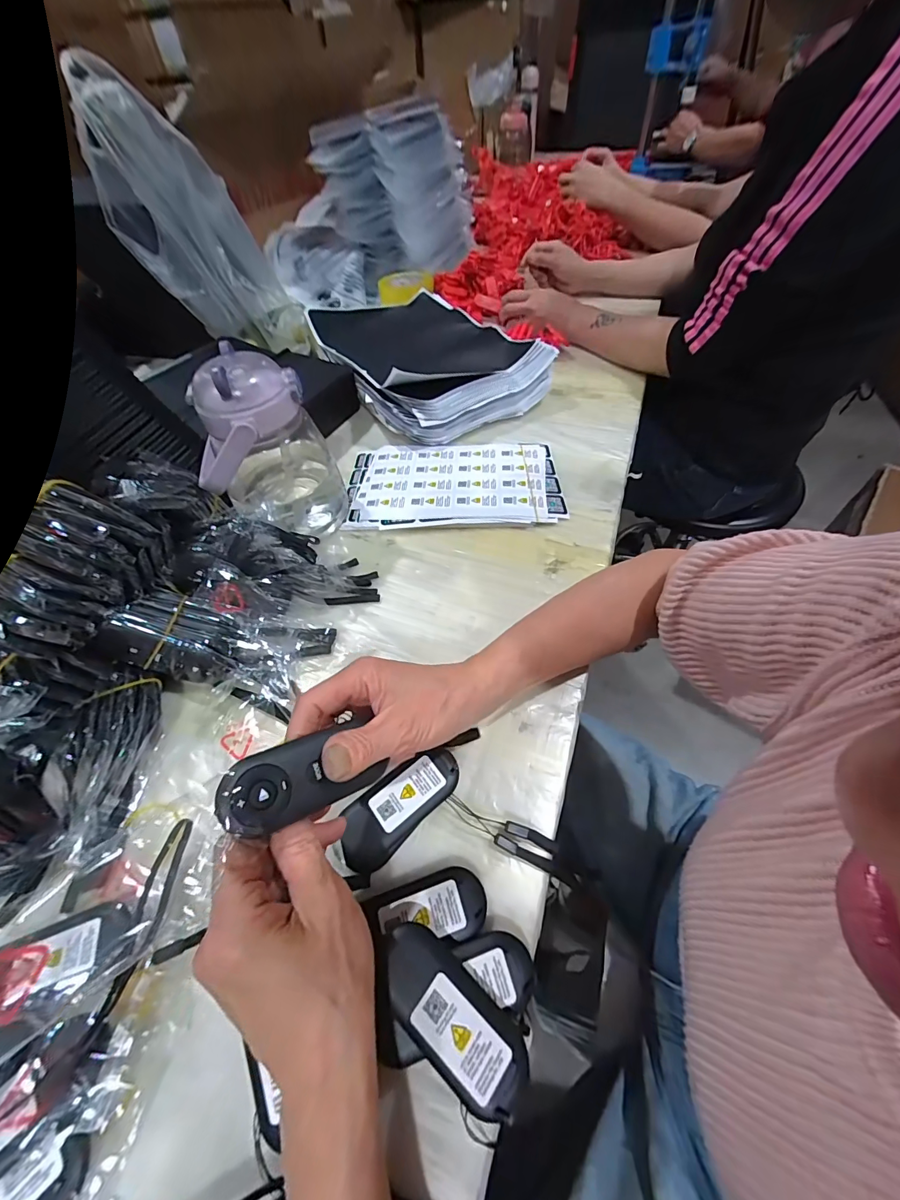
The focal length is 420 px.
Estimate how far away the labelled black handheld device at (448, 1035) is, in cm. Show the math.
Edges: (386, 939), (519, 1098)
Actual span ≈ 11.2 cm
Span in pixels = √((519 - 386)² + (1098 - 939)²) = 207 px
Depth = focal length × actual span / span in pixels = 420 × 11.2 / 207 = 22.7 cm
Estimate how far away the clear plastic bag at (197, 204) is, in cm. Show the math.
Edges: (59, 58), (308, 354)
Actual span ≈ 53.2 cm
Span in pixels = √((308 - 59)² + (354 - 58)²) = 387 px
Depth = focal length × actual span / span in pixels = 420 × 53.2 / 387 = 57.7 cm
